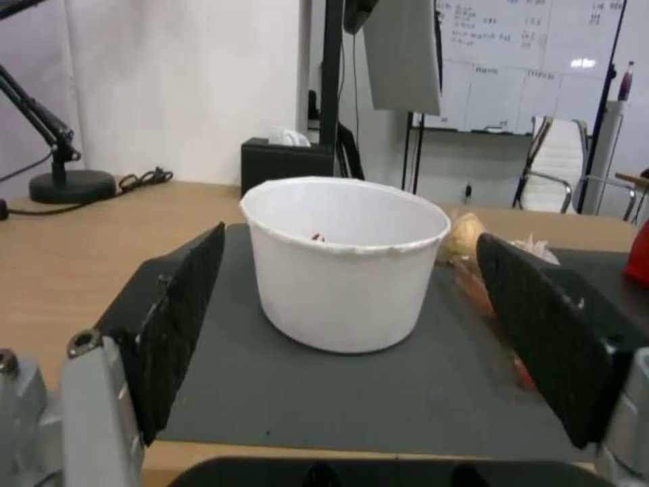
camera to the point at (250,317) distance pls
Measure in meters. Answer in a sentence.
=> Looking through the camera, the point at (250,317) is about 0.360 meters away.
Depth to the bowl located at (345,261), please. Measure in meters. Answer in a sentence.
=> The camera sees the bowl located at (345,261) at a depth of 0.275 meters.
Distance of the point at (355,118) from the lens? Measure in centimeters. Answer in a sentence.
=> From where the picture was taken, the point at (355,118) is about 299.3 centimeters away.
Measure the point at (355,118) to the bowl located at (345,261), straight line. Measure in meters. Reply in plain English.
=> Straight-line distance, the point at (355,118) to the bowl located at (345,261): 2.866 meters.
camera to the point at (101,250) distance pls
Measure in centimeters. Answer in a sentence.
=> Measured from the camera, the point at (101,250) is 47.6 centimeters away.
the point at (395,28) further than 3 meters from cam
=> No.
